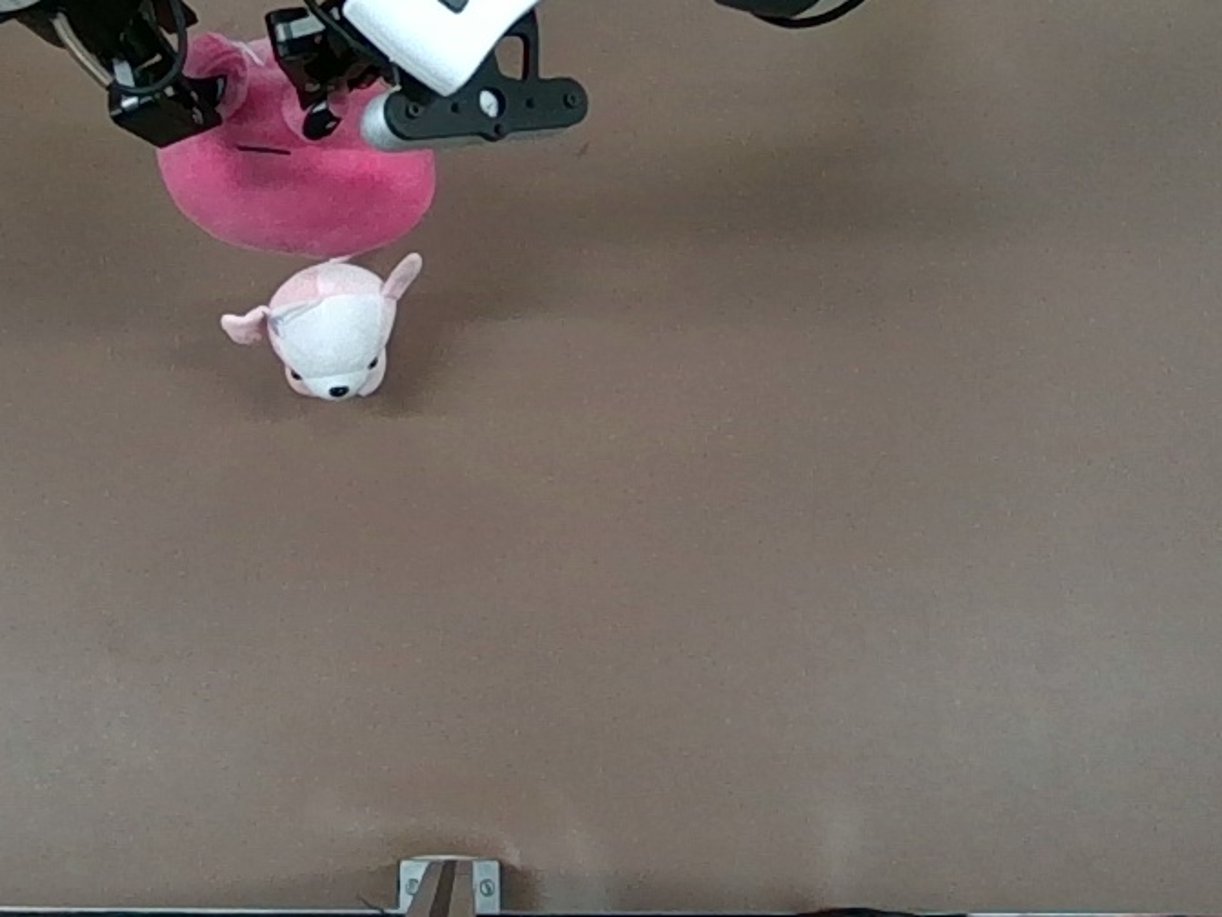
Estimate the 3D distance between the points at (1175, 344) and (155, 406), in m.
0.95
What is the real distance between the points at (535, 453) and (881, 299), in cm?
36.1
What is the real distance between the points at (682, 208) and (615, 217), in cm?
6.6
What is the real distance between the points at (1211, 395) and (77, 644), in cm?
104.6
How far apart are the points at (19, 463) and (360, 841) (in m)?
0.45
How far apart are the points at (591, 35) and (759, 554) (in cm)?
54.6
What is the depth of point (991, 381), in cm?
109.8
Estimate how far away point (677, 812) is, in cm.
97.9
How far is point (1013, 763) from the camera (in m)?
0.99
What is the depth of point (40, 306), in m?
1.15
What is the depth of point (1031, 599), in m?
1.04
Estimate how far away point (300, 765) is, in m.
1.00
